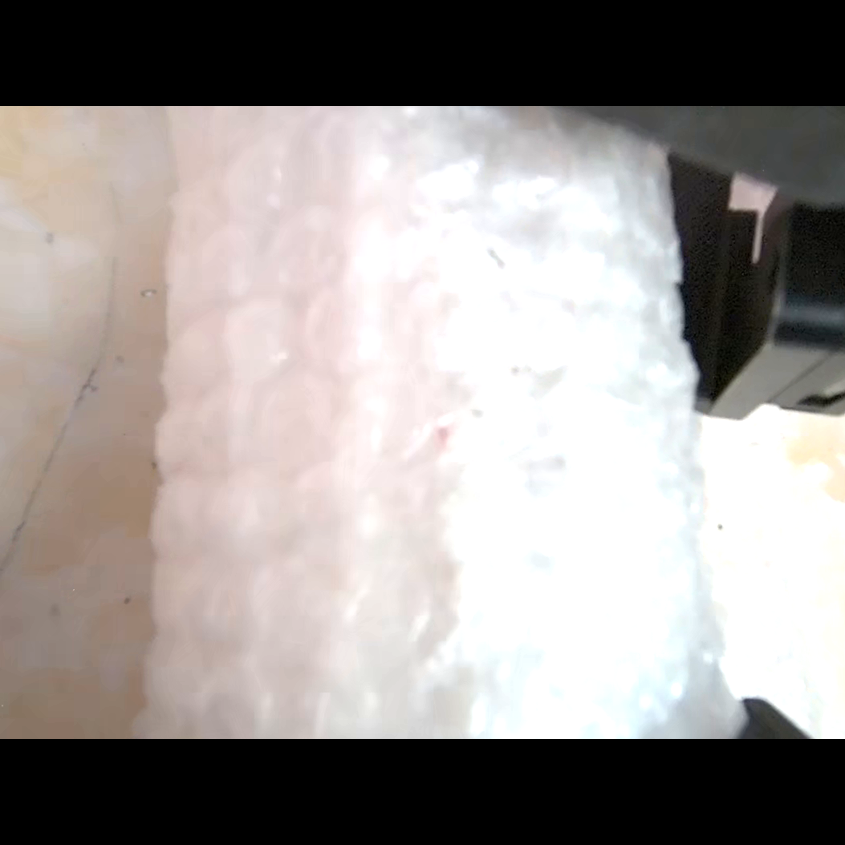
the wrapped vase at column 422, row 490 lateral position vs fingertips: 5 mm left
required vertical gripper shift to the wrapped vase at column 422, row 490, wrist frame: 56 mm up
